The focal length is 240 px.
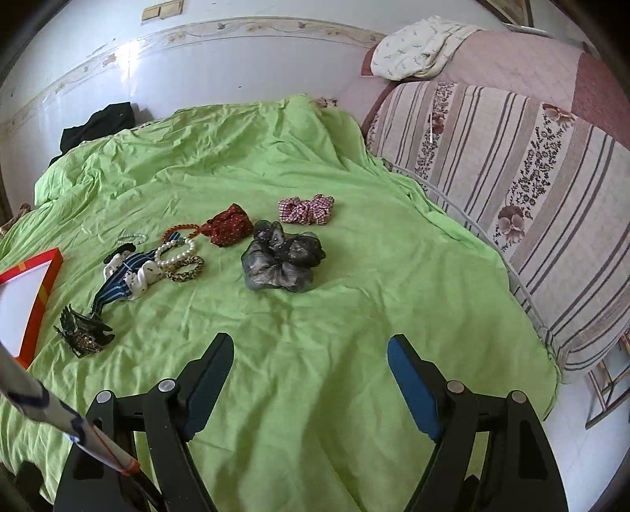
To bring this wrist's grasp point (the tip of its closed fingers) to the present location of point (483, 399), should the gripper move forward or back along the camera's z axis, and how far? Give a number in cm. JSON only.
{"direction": "back", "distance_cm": 6.8}

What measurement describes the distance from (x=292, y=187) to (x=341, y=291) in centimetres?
29.8

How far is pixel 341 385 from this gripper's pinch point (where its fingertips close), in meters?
0.085

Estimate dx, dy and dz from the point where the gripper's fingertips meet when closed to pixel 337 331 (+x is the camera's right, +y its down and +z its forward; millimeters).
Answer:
(25, 22, 98)

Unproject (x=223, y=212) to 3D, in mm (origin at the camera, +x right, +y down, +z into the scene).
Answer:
(-137, -93, 358)

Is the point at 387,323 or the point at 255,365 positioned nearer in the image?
the point at 255,365

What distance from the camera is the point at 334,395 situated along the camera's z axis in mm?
178

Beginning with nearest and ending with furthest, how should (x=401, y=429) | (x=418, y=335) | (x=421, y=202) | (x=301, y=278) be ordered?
(x=401, y=429) < (x=418, y=335) < (x=301, y=278) < (x=421, y=202)

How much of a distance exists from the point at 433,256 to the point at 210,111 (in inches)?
26.41

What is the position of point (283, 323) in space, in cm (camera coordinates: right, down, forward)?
(-2.8, 5.4, 24.7)

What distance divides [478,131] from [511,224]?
178 millimetres

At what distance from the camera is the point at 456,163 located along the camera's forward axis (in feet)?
1.193

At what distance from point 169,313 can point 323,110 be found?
0.660m

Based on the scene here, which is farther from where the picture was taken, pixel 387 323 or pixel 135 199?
pixel 135 199

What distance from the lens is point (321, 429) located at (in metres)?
0.155

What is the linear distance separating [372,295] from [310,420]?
0.162m

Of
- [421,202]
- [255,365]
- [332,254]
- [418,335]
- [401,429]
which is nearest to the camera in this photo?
[401,429]

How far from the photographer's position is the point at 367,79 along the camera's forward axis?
25.88 inches

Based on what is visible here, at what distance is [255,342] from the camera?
223 mm

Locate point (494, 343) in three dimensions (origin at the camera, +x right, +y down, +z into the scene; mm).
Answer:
(206, 81, 204)

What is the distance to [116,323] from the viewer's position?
218 millimetres

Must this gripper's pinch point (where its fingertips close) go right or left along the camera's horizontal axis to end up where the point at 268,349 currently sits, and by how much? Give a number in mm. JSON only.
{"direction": "left", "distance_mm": 41}

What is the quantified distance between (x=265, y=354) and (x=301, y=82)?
0.961 metres

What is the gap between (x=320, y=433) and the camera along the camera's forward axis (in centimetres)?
15.2

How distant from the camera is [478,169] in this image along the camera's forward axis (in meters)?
0.314

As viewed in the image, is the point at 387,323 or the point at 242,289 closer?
the point at 387,323

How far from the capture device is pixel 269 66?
65.7 centimetres
